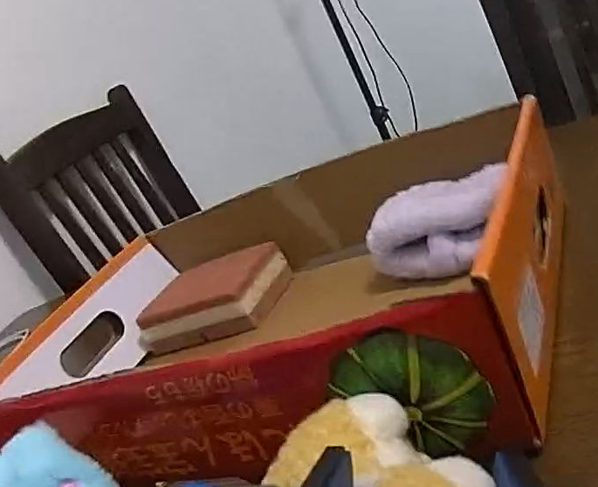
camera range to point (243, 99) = 163.6 centimetres
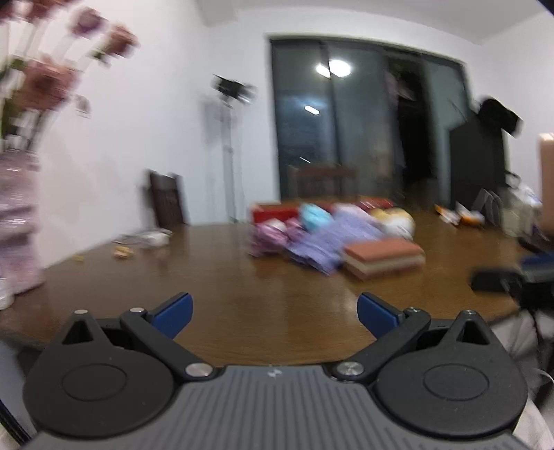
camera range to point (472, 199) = 64.2 centimetres
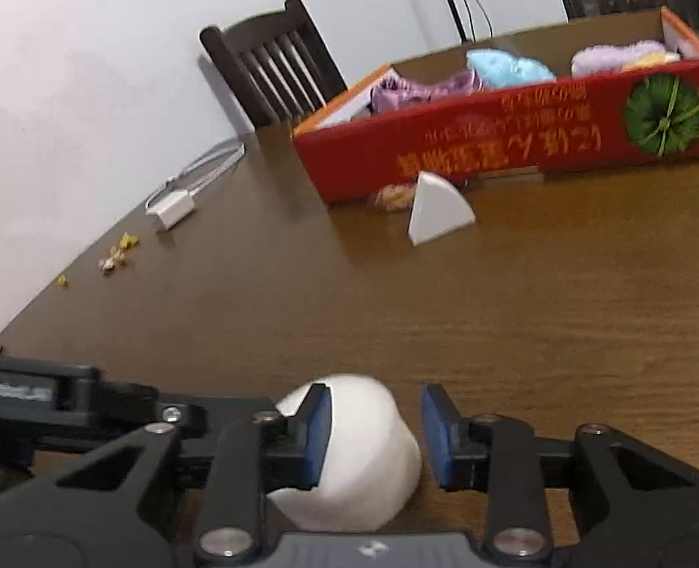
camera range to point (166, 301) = 41.6 centimetres
